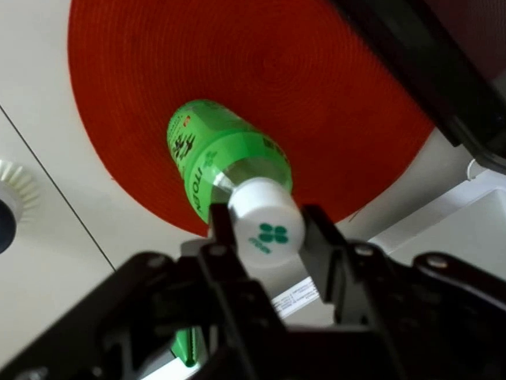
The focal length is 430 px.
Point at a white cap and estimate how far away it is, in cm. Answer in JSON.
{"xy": [265, 213], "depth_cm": 16.2}
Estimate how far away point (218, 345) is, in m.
0.104
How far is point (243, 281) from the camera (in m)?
0.104
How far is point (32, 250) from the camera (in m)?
0.420
